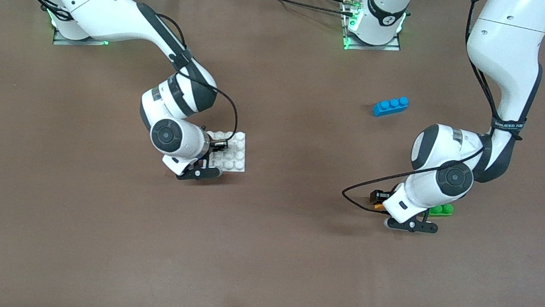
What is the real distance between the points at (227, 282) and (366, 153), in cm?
58.3
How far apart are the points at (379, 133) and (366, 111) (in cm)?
8.6
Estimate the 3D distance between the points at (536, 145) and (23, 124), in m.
1.64
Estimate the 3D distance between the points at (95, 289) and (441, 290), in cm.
96.5
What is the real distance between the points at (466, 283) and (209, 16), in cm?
116.9
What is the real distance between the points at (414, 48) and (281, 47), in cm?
46.5
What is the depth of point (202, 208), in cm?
107.2
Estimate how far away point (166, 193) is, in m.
1.09
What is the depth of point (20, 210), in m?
1.07
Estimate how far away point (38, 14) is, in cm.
129.8
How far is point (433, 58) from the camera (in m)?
1.24
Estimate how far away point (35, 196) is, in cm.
108.4
